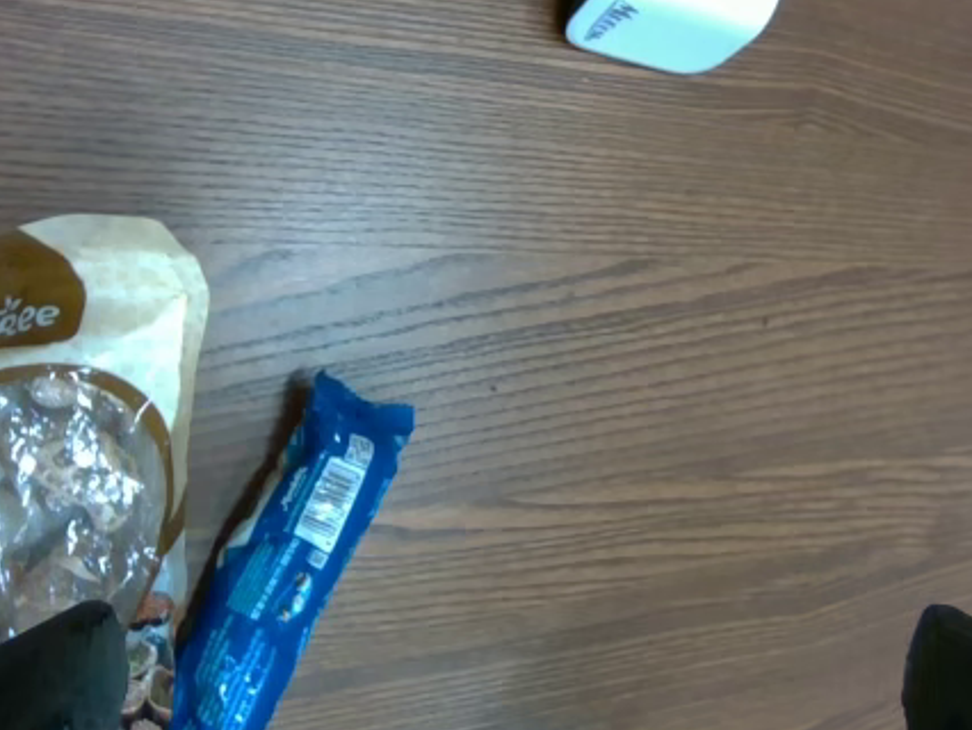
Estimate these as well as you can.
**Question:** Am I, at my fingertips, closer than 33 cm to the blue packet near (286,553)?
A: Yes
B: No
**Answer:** A: Yes

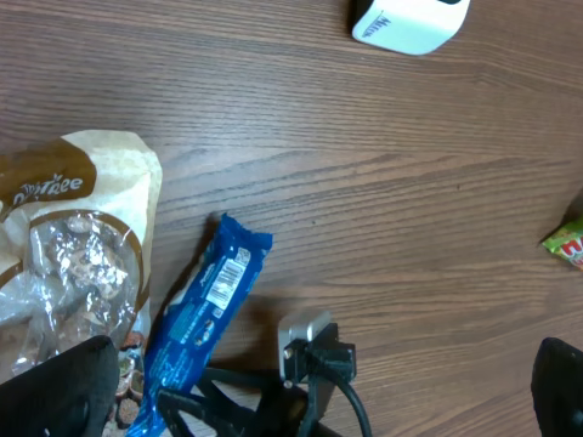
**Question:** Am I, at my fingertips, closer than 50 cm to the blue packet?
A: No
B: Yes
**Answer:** B: Yes

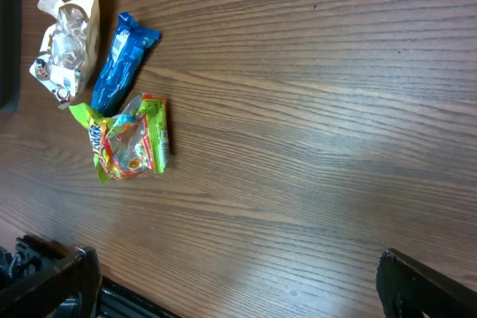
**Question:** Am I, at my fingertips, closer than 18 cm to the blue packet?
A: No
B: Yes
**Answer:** A: No

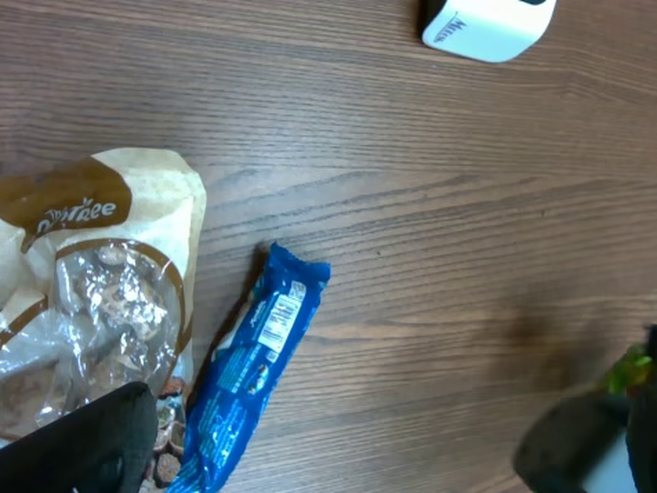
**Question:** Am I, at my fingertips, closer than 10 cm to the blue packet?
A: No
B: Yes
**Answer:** A: No

